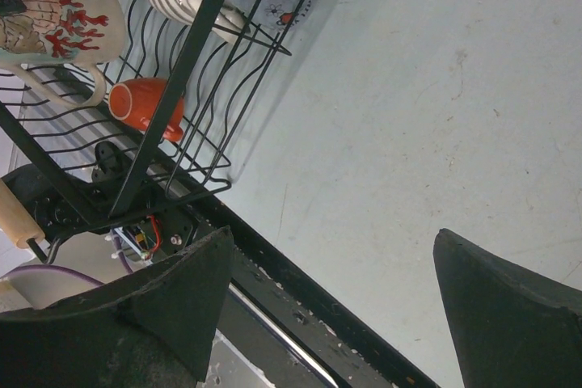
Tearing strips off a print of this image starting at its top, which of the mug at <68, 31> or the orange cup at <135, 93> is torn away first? the mug
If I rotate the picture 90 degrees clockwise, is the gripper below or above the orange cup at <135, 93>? below
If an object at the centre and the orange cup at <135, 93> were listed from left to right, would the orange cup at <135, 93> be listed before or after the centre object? before
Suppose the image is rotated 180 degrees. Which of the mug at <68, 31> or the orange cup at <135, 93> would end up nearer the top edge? the orange cup
